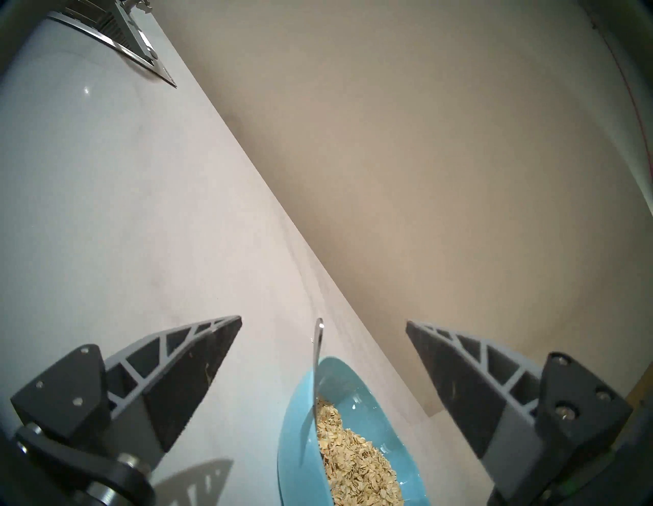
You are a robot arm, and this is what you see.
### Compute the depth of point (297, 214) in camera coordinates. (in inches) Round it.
38

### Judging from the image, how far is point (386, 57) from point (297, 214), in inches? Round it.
26

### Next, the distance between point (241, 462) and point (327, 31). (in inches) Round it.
45

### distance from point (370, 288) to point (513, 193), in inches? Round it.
28

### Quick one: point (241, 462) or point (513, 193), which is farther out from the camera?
point (513, 193)

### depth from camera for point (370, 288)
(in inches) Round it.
41

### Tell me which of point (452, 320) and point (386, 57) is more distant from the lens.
point (452, 320)

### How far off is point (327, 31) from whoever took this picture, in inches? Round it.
31

